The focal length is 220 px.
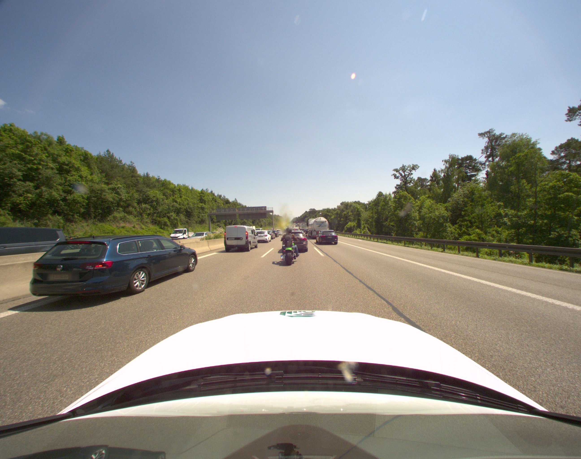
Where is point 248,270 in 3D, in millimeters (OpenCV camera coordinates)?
(-1734, 1596, 8262)

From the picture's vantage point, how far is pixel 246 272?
7.86 meters

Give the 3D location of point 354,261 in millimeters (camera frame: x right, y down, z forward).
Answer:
(2795, 1543, 10092)

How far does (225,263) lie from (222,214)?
6542 cm

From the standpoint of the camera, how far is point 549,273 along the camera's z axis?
7041mm

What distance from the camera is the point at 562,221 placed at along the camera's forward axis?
734 inches

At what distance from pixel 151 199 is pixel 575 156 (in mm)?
80872

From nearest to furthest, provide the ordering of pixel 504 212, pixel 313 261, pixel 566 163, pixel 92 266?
pixel 92 266, pixel 313 261, pixel 504 212, pixel 566 163

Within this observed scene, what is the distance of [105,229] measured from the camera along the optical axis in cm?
3894

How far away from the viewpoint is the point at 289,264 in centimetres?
922

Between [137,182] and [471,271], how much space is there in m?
65.0

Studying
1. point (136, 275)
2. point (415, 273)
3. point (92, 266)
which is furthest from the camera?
point (415, 273)

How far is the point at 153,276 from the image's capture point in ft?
20.0

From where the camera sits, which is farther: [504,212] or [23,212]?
[23,212]

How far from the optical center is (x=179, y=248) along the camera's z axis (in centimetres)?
734

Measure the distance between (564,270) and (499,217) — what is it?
82.9 ft

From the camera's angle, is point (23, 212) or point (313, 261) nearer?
point (313, 261)

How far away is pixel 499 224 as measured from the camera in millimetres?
26035

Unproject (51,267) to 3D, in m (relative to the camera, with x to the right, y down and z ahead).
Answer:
(-4.82, 0.77, 4.31)

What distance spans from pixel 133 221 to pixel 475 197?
193ft

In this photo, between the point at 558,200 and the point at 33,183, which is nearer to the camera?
the point at 558,200

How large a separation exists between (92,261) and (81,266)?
1.12 ft

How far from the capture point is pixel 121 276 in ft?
16.2
